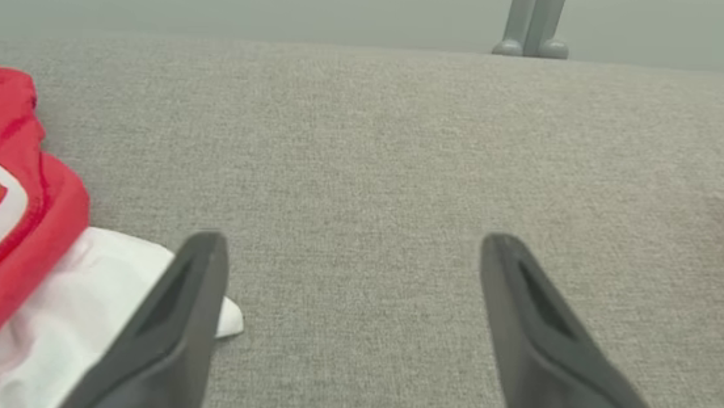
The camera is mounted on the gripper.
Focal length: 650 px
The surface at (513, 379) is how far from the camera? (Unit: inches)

3.6

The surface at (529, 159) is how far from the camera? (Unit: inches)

12.7

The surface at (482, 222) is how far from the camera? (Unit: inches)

11.0

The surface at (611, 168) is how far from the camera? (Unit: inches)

12.7

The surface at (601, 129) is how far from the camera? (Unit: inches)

14.0

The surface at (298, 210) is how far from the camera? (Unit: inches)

10.7

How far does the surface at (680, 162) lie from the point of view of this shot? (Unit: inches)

13.2

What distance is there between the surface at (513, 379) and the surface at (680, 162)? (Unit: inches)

11.3

